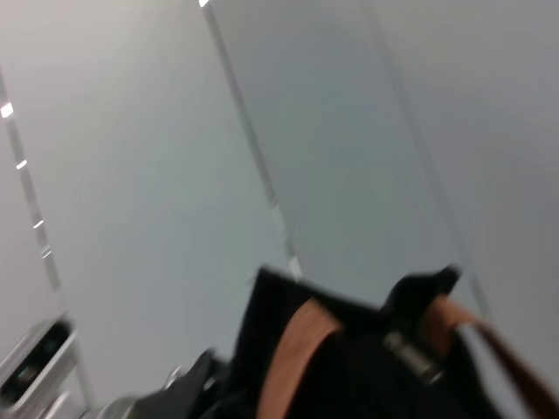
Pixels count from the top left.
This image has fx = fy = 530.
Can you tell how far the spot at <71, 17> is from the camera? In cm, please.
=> It's about 86 centimetres away.
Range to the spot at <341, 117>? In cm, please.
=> Roughly 80 centimetres.
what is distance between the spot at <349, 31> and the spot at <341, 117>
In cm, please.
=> 12 centimetres
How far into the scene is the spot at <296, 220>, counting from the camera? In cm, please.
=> It's about 89 centimetres away.
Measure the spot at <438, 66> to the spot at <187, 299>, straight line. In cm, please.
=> Estimated: 54 centimetres.
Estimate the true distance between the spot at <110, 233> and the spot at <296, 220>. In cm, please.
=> approx 30 centimetres
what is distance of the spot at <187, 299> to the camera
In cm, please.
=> It's about 89 centimetres away.
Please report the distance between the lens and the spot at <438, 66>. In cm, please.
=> Its depth is about 69 centimetres.
